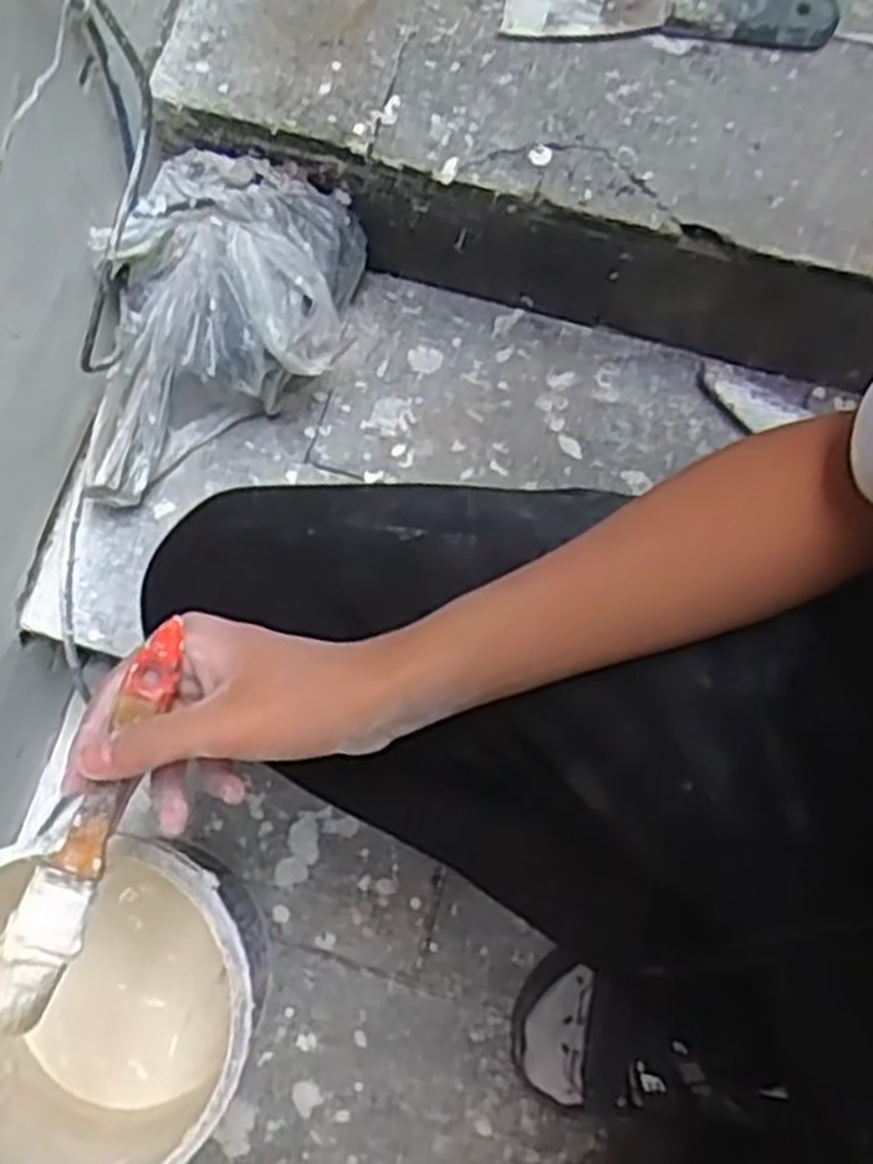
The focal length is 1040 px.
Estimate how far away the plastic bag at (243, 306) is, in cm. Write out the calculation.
Endpoints: (187, 151), (135, 506)
True span: about 22.1 cm
Span in pixels = sqrt((187 - 135)^2 + (506 - 151)^2) = 359 px
Distance from the camera = focal length * true span / span in pixels = 1040 * 22.1 / 359 = 64.0 cm
